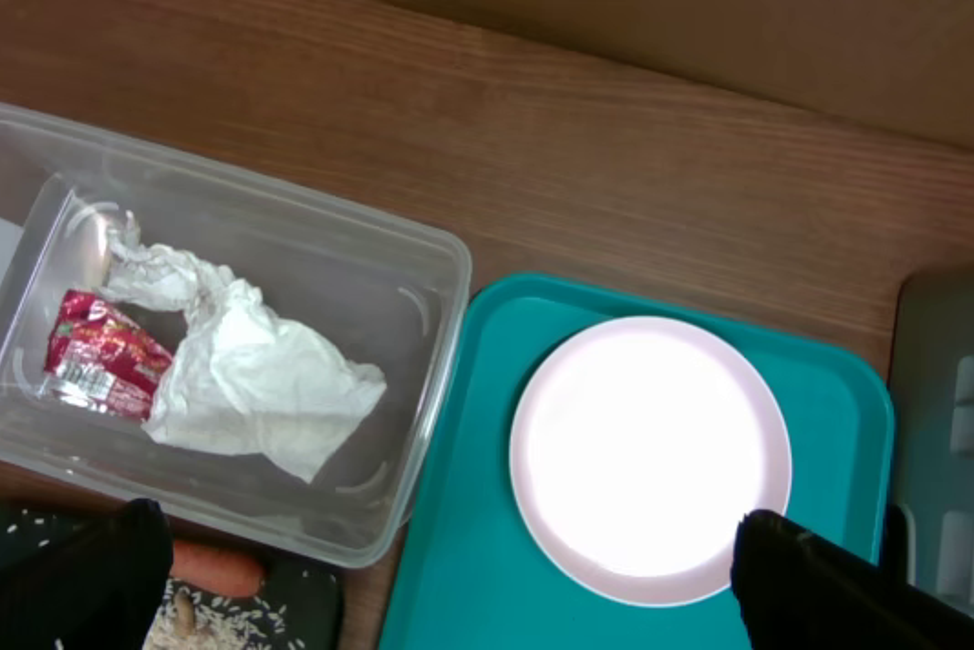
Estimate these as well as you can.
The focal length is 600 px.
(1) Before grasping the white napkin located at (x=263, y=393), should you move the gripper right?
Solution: No.
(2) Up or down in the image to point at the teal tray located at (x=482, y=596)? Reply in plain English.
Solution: Go down.
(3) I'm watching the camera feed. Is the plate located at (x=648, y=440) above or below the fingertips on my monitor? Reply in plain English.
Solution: The plate located at (x=648, y=440) appears above the fingertips in the 2D image.
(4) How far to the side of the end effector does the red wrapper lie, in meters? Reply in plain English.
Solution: Close to 0.224 meters to the left.
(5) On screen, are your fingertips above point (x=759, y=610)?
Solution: Yes.
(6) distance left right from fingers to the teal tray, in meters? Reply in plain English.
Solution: Close to 0.019 meters to the right.
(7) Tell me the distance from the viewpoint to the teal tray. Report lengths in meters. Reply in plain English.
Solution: Looks like 0.393 meters.
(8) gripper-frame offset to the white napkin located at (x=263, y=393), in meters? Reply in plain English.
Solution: You'd move 0.121 meters to the left, 0.134 meters down and 0.247 meters forward.
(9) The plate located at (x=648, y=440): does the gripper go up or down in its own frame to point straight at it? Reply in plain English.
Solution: For pointing at the plate located at (x=648, y=440), the required vertical shift in the gripper's own frame is down.
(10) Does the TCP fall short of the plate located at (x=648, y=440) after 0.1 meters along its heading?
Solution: Yes.
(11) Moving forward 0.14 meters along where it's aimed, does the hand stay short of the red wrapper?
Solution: Yes.
